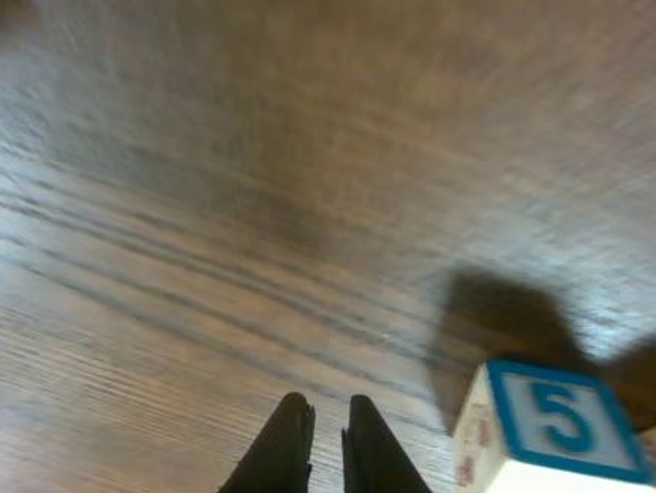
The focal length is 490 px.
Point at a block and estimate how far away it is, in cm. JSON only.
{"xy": [549, 454], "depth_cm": 9.4}
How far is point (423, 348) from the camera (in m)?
0.119
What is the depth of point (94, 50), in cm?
9.4
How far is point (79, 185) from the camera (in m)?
0.108
